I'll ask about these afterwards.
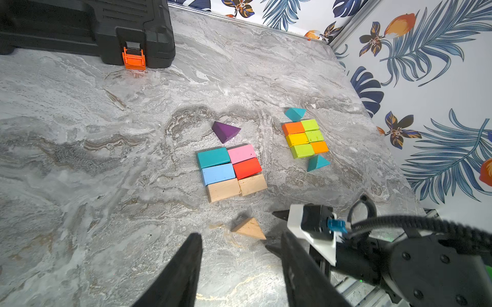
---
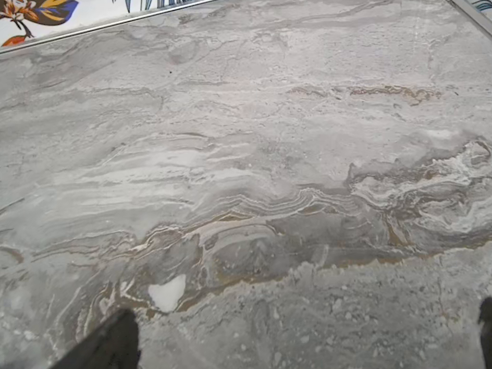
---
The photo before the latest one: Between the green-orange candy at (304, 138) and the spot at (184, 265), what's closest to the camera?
the spot at (184, 265)

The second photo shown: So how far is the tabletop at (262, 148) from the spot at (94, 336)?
roughly 18.8 cm

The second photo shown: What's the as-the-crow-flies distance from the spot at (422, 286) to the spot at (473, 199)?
roughly 6.6 cm

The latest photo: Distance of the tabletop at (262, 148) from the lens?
roughly 26.7 cm

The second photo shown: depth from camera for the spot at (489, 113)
roughly 22.9 cm

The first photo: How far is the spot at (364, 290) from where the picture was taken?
roughly 35.7 cm

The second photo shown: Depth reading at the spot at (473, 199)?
roughly 20.2 cm

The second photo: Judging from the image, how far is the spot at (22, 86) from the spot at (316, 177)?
roughly 32.1 cm

